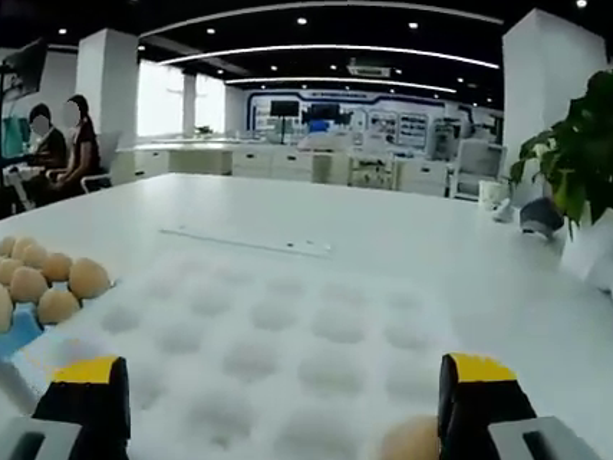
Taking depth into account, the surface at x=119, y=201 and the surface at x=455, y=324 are 0.8 m apart.
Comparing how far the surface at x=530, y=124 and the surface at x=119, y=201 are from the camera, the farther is the surface at x=530, y=124.
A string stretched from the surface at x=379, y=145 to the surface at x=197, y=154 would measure 2.1 m.
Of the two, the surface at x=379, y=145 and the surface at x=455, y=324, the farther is the surface at x=379, y=145.
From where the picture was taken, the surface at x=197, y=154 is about 3.4 m away.
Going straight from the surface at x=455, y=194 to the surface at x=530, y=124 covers 1.4 m.
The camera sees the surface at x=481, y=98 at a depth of 5.3 m.
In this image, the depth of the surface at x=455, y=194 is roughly 2.4 m.
